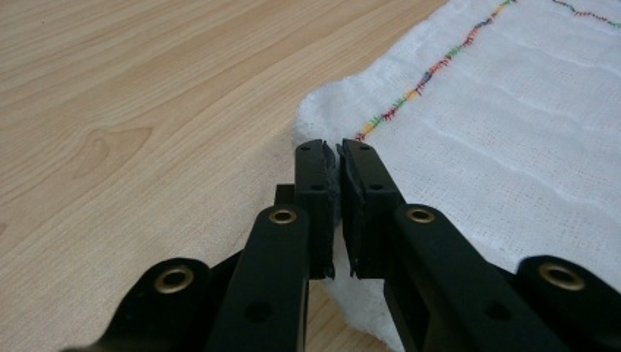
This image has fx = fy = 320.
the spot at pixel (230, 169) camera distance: 14.2 centimeters
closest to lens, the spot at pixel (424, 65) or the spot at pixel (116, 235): The spot at pixel (116, 235)
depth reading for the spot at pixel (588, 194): 13.5 centimeters
